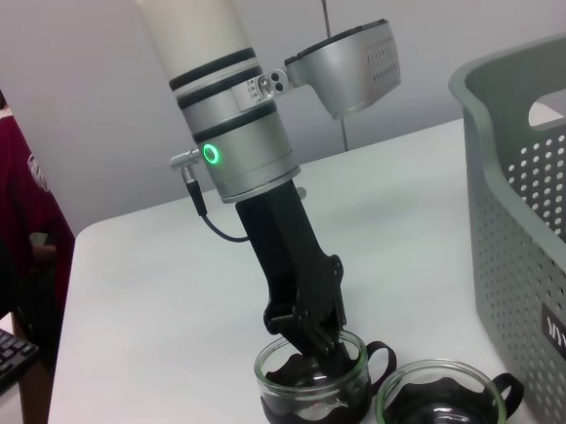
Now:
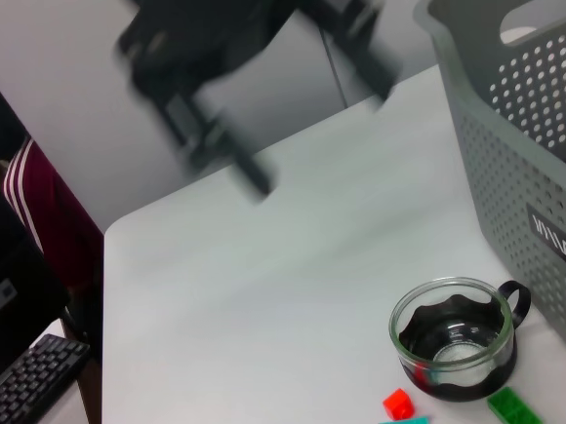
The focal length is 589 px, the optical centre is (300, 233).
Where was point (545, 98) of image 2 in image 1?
[559, 187]
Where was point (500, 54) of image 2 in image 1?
[525, 136]
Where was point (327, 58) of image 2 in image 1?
hidden
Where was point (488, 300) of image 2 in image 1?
[480, 390]
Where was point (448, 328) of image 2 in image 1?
[433, 411]
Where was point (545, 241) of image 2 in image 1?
[555, 346]
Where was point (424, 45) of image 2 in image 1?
[433, 101]
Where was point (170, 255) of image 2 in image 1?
[144, 274]
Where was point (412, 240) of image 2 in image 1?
[402, 304]
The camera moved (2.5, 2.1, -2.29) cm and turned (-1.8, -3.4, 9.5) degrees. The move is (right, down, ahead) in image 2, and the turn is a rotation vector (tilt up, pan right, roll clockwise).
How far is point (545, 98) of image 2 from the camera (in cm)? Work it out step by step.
In image 1: (559, 187)
Lens distortion: small
With the camera's turn undone = (559, 187) rotated by (1.8, 3.4, -9.5) degrees = (590, 120)
Disparity in x = 590 − 545 = 45 px
Pixels from centre = 590 − 300 = 290 px
Depth = (focal length × move right − pixels from centre × move ahead) ÷ disparity = (589 × 2.5 − 290 × (-2.29)) ÷ 45 = (1472.5 − (-664.1)) ÷ 45 = 2136.6 ÷ 45 = 47.5 cm
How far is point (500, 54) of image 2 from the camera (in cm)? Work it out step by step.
In image 1: (525, 136)
Lens distortion: small
With the camera's turn undone = (525, 136) rotated by (1.8, 3.4, -9.5) degrees = (546, 74)
Disparity in x = 546 − 500 = 46 px
Pixels from centre = 546 − 300 = 246 px
Depth = (focal length × move right − pixels from centre × move ahead) ÷ disparity = (589 × 2.5 − 246 × (-2.29)) ÷ 46 = (1472.5 − (-563.34)) ÷ 46 = 2035.84 ÷ 46 = 44.3 cm
